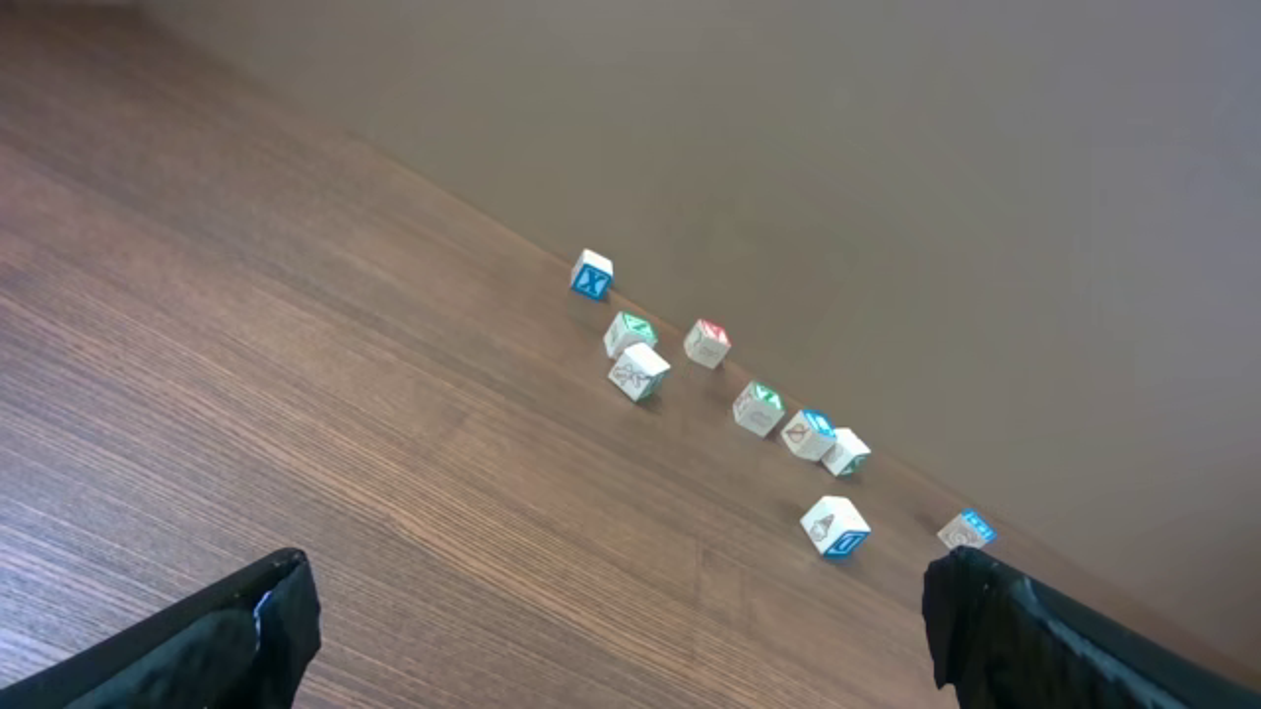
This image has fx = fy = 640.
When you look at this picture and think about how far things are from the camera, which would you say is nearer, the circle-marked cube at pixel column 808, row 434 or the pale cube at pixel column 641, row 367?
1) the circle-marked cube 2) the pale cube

2) the pale cube

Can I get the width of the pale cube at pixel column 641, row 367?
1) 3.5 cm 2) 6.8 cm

1) 3.5 cm

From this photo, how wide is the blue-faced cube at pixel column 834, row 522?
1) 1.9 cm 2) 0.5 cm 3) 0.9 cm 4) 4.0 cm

4) 4.0 cm

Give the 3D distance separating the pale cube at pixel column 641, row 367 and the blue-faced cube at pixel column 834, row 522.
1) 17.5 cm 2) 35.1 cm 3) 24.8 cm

1) 17.5 cm

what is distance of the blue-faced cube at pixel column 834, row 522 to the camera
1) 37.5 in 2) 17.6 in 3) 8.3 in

2) 17.6 in

